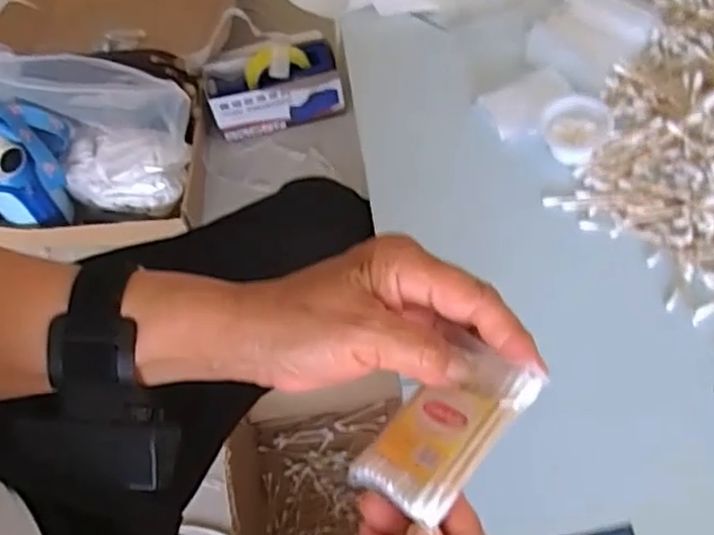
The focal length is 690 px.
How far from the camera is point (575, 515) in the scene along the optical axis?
413 mm

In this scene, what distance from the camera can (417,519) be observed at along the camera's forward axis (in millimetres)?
271

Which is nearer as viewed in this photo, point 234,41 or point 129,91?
point 129,91

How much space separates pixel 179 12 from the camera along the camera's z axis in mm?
1404

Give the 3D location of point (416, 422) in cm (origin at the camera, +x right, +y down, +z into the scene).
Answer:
(2.7, 6.9, 30.4)

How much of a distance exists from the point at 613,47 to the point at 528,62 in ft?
0.22

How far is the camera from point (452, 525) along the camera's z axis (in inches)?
10.81

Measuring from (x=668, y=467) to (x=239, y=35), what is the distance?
1.03 metres

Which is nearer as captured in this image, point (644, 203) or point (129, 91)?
point (644, 203)

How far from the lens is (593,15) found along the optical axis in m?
0.58

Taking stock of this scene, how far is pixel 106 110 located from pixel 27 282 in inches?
25.94

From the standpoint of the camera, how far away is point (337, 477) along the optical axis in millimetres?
865

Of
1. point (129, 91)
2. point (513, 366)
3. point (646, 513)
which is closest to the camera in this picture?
point (513, 366)

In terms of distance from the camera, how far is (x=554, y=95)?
53.3 cm

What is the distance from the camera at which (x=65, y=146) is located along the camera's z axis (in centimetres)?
99.1

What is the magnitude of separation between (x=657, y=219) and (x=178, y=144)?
2.251 ft

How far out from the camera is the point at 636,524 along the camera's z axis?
15.89 inches

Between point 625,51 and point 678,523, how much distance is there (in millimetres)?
362

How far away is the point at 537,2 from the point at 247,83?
1.912ft

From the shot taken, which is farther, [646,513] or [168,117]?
[168,117]

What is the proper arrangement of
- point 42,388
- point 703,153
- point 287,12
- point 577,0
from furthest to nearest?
point 287,12 > point 577,0 > point 703,153 > point 42,388

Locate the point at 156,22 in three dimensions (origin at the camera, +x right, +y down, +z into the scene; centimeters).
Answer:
(-39.2, -48.0, 140.2)

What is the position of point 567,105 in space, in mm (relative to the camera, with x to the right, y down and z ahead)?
(161, -124, 526)
